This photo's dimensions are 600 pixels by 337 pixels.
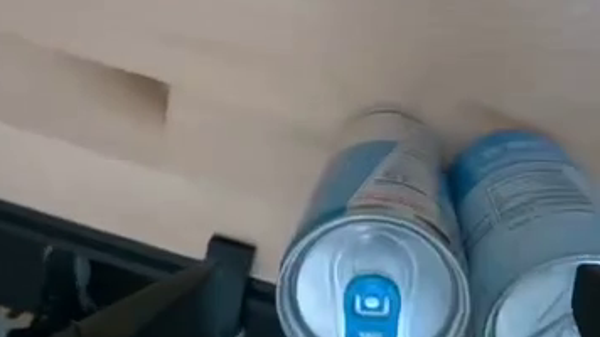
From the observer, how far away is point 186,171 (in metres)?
0.290

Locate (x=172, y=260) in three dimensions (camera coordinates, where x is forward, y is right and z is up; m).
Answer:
(0.309, -0.070, -0.051)

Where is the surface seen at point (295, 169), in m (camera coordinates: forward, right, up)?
(0.278, -0.002, -0.001)

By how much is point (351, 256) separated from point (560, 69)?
0.496ft

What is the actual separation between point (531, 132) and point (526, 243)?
111 mm

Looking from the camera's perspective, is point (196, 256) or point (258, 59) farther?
point (196, 256)

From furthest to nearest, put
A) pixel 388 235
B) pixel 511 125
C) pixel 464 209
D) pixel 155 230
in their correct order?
pixel 155 230, pixel 511 125, pixel 464 209, pixel 388 235

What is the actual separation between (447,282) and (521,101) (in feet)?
0.435

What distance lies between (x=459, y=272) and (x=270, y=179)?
0.150 m

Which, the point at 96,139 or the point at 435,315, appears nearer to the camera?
the point at 435,315

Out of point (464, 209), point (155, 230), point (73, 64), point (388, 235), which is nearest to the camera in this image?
point (388, 235)

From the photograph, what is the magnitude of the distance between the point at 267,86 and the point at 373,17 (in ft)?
0.197

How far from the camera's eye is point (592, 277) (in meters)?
0.095

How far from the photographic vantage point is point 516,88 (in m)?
0.245

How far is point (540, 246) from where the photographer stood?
5.82 inches

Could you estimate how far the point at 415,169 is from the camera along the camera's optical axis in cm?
19.0

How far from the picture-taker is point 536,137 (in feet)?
0.780

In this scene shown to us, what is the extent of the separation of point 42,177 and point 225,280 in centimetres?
11.3

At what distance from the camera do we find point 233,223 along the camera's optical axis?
0.295 metres

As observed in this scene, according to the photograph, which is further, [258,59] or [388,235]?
[258,59]

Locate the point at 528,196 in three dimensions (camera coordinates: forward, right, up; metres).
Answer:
(0.171, 0.074, -0.009)

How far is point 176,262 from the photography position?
0.309m

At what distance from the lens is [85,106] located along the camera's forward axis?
28.9 centimetres
